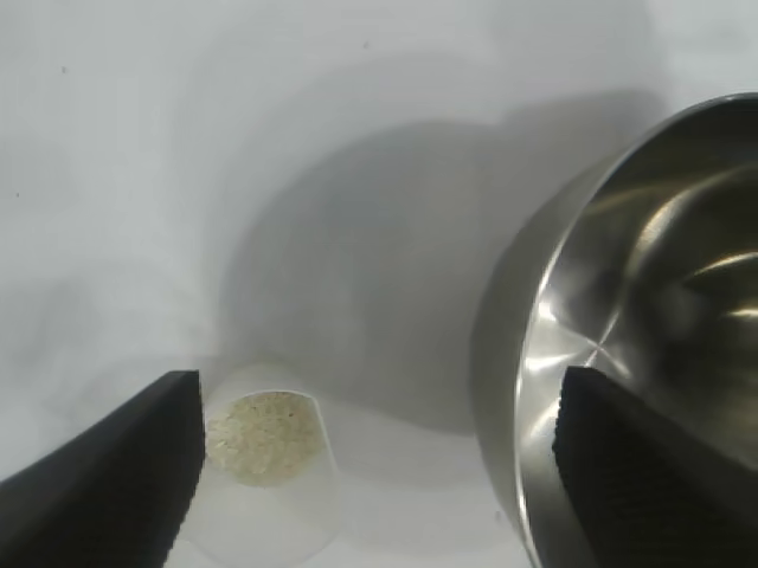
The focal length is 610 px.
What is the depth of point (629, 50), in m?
0.35
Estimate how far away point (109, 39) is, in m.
0.29
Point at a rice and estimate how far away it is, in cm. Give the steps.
Pixel: (267, 437)
Opposite edges: (252, 395), (274, 484)
Size in pixels = sqrt((274 - 252)**2 + (484 - 395)**2) = 92 px
Physical size ~ 4.6 cm
Depth = focal length * physical size / size in pixels = 610 * 4.6 / 92 = 30.5 cm
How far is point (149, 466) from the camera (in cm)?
9.8
